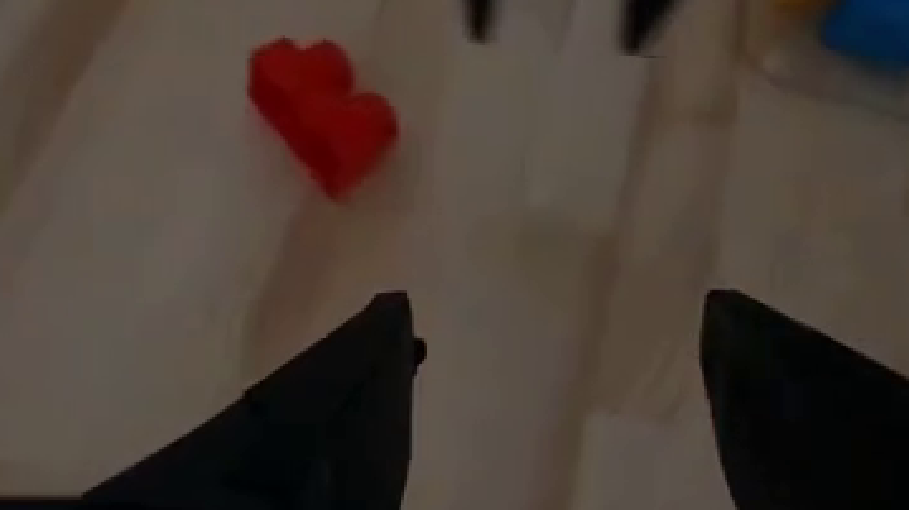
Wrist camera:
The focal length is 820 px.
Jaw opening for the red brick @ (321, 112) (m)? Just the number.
0.041
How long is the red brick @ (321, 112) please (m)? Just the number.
0.068
